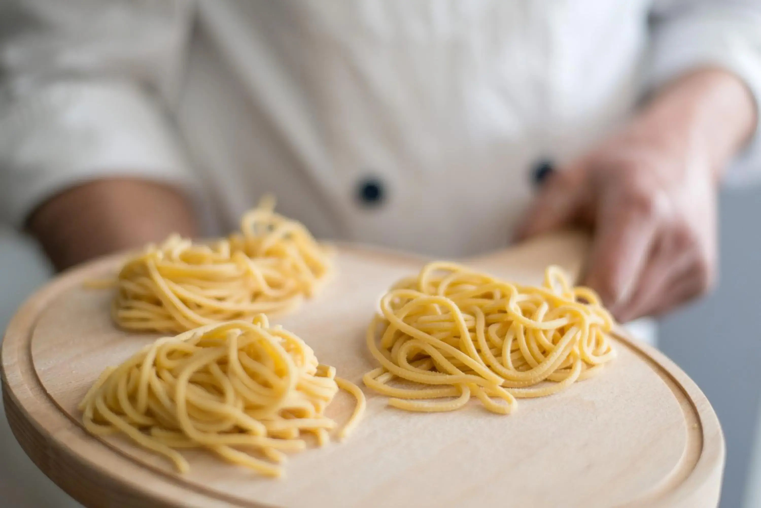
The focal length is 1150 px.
Q1. As seen in the photo, which lies farther from the camera: the fresh spaghetti at x=221, y=397 or the spot at x=645, y=145?
A1. The spot at x=645, y=145.

Q2. how far away is the spot at x=539, y=328 from the camera in this shot
Give it in cm.
A2. ~51.1 cm.

Q3. Is the spot at x=86, y=226 at less than 44 cm from the camera?
A3. No.

Q4. What depth does the camera see the spot at x=262, y=355 at in cm?
A4. ~47.9 cm.

Q5. distance from the spot at x=539, y=328 to the fresh spaghetti at x=221, y=397 in cm?
A5. ~14.4 cm.

